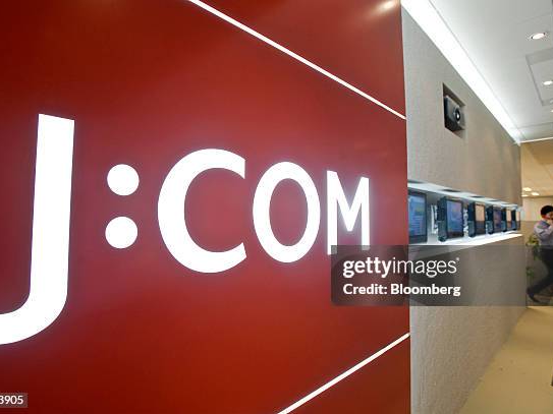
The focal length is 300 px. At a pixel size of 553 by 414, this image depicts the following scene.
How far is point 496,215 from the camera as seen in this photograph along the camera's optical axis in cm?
429

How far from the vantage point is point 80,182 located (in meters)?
0.58

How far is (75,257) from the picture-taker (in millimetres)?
573

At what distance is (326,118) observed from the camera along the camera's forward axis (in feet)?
4.01

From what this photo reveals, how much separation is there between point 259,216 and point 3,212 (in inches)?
22.9

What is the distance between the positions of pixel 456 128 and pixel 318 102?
204 cm

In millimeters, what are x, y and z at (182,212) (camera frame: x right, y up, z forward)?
(-227, -12, 737)

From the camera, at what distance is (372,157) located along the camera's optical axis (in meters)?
1.48

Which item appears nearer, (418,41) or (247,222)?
(247,222)

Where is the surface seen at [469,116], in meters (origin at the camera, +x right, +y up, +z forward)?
(1.93, 0.91, 3.06)

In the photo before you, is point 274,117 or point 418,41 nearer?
point 274,117

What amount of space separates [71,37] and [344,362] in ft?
4.40

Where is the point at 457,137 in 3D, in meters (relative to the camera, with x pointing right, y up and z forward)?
(1.58, 0.60, 2.67)

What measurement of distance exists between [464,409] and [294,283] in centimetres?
233

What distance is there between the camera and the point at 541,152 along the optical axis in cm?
671

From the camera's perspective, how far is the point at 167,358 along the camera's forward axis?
0.69m

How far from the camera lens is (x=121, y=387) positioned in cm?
62

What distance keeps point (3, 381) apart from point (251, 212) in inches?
24.1

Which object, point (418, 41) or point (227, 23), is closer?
point (227, 23)

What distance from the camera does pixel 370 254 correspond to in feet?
4.68

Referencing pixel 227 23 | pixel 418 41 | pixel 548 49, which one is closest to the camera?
pixel 227 23

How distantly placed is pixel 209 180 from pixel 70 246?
1.12ft

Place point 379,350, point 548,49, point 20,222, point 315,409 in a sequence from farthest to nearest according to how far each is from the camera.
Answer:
point 548,49, point 379,350, point 315,409, point 20,222
